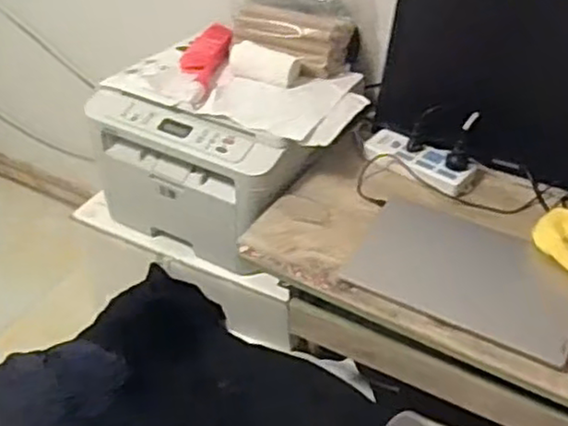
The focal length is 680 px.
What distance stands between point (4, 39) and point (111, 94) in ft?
2.244

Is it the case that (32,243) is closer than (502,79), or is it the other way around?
(502,79)

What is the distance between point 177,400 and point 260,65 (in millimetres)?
565

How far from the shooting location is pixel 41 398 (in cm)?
87.5

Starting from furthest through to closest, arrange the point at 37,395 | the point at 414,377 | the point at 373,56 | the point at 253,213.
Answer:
the point at 373,56 > the point at 253,213 > the point at 414,377 > the point at 37,395

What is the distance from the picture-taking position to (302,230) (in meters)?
1.047

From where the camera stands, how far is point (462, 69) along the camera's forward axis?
1.086 metres

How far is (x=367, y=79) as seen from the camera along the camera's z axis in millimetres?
1264

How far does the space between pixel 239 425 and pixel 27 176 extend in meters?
1.191

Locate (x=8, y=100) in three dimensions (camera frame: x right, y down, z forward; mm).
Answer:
(-747, -305, 1848)

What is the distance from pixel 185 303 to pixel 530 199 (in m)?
0.592

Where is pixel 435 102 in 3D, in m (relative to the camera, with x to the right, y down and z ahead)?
(0.253, -0.184, 1.122)

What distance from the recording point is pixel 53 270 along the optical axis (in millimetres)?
1799

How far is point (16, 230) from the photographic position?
6.160 feet

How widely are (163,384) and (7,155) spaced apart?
46.94 inches

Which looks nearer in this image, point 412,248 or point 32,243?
point 412,248

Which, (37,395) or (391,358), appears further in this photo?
(391,358)

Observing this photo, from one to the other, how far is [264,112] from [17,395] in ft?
1.832

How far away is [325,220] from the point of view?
3.471 ft

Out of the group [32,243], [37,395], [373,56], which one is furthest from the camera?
[32,243]

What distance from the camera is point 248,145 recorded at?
106.6 cm

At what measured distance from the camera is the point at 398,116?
1.156m

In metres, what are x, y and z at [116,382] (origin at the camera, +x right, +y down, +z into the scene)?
(-0.228, 0.230, 0.947)
